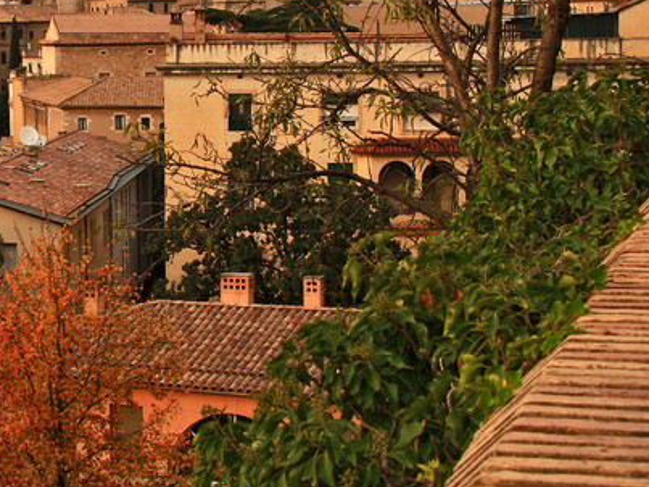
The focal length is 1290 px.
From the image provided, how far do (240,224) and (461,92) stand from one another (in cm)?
1568

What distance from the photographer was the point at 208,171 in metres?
5.64

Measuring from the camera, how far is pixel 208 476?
467cm

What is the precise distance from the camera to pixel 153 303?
17.3 metres

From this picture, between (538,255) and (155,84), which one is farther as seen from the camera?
(155,84)

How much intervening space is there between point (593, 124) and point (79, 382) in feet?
26.8

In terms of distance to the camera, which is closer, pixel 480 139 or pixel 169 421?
pixel 480 139

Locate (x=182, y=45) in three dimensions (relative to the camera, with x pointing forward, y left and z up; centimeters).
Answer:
(2869, 315, 441)

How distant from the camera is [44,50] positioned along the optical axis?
5505 cm

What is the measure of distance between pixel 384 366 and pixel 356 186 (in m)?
3.04

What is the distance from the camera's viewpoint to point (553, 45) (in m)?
6.22

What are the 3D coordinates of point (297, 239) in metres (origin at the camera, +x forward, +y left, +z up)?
(19.74, 0.42, 0.06)

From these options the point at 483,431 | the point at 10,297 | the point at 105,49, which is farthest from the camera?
the point at 105,49

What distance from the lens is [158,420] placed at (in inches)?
530

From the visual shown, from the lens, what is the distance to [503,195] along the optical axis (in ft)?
18.0

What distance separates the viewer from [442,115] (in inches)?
259

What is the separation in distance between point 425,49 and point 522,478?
22180 mm

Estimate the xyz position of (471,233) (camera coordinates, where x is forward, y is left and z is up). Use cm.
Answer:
(533, -58, 5)

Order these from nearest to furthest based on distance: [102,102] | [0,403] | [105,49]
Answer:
[0,403]
[102,102]
[105,49]

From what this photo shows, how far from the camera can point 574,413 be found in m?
2.54

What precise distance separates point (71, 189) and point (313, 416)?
77.1 feet

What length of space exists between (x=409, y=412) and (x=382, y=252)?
1.57m

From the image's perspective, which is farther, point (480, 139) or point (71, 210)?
point (71, 210)
